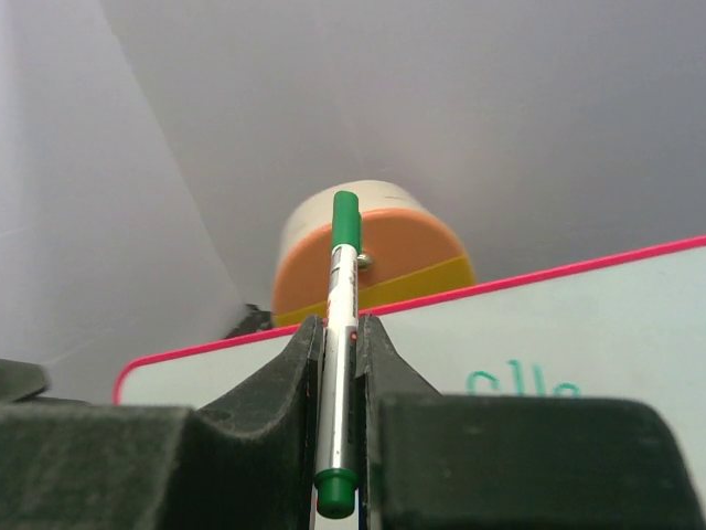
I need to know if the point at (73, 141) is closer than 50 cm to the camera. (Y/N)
N

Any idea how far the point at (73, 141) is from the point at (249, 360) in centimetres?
61

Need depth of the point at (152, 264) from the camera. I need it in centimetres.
85

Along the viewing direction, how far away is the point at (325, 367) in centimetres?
10

